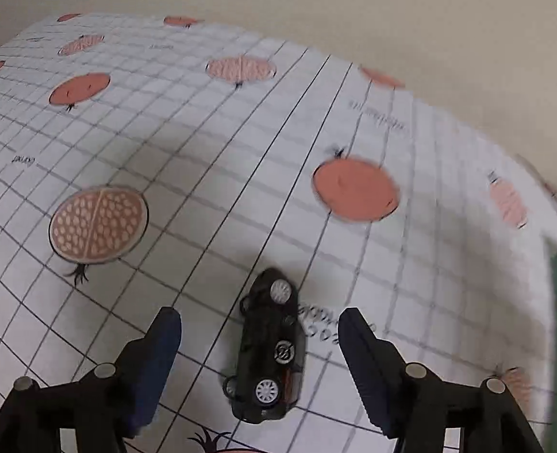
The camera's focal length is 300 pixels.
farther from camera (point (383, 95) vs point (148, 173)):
point (383, 95)
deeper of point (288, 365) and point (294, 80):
point (294, 80)
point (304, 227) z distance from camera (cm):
18.8
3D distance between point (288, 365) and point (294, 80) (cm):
26.8
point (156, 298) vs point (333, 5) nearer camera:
point (156, 298)
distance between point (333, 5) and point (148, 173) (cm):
33.8
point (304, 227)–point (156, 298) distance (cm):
9.9
